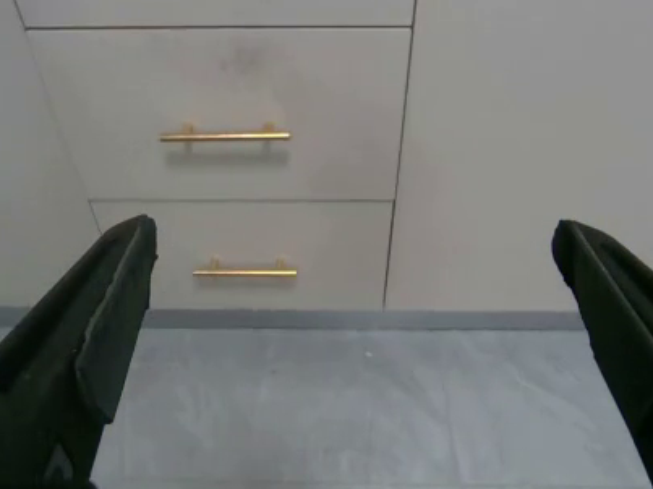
Checking: how far is the surface at [250, 324] from the surface at [365, 175]?
about 35.7 cm
Tell me the distance from the viewpoint to the surface at [136, 437].
about 77.2 cm
Distance of the surface at [363, 18] from the lens?
about 54.5 cm
is the surface at [250, 324] behind the surface at [365, 175] depth-wise
Write 1 for yes and 0 for no.
1
